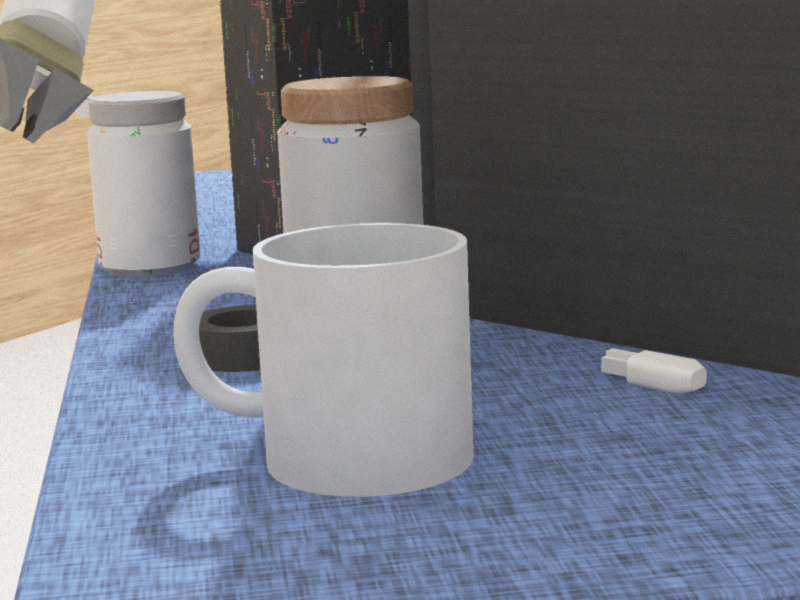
At what distance from the camera does the jar @ (143, 183) appear? Answer in a sentence.
Answer: The distance from the camera to the jar @ (143, 183) is 34.5 inches.
Tell me the distance from the viewpoint to the mug @ (350, 356). Answer in a sentence.
Answer: The z-distance from the camera to the mug @ (350, 356) is 20.6 inches.
The plug @ (655, 370) to the mug @ (350, 356), how far? Answer in a sentence.
Answer: The distance from the plug @ (655, 370) to the mug @ (350, 356) is 6.7 inches.
